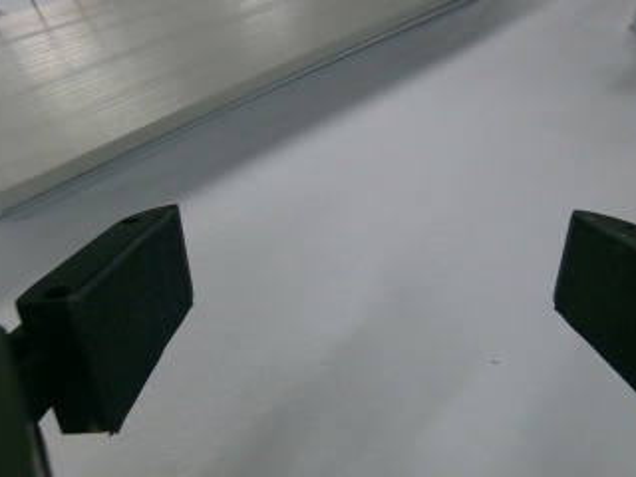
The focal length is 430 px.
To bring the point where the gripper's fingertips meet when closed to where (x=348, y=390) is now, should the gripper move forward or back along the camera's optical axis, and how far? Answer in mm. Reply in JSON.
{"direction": "forward", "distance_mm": 44}

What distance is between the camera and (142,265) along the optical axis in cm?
8.3

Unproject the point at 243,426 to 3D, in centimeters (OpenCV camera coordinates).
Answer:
(-2.5, 6.4, 14.8)

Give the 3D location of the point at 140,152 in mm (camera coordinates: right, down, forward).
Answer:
(-90, -44, 225)

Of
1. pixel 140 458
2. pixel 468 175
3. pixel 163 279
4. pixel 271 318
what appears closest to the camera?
pixel 163 279

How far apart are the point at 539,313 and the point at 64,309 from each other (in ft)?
0.556

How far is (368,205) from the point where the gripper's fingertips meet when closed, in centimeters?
10.0

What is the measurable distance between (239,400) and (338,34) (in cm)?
22.6

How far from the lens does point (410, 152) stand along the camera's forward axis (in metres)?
0.233

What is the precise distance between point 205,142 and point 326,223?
0.085 metres

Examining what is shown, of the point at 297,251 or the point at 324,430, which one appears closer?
the point at 324,430

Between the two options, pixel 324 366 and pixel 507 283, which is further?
pixel 507 283

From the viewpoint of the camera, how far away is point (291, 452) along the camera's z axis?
0.143m

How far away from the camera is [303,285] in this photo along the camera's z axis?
182 mm

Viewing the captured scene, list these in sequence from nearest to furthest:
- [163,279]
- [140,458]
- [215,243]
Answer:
[163,279] → [140,458] → [215,243]

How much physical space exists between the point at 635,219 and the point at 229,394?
0.674 feet

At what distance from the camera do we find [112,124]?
0.220 meters

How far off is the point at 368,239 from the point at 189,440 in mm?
107

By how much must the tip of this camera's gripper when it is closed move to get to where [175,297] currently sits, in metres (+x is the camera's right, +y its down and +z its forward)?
(-0.047, 0.011, -0.016)

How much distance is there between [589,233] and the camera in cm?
8.4

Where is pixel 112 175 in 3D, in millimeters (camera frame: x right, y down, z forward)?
(-101, -31, 218)

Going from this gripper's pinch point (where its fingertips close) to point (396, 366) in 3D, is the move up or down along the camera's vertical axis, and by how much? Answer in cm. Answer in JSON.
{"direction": "down", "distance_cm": 4.6}

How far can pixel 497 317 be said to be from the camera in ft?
0.566

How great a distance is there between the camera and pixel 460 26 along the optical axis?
316mm

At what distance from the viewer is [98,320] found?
0.071m

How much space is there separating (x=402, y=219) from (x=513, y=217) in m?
0.055

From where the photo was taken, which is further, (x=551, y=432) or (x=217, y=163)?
(x=217, y=163)
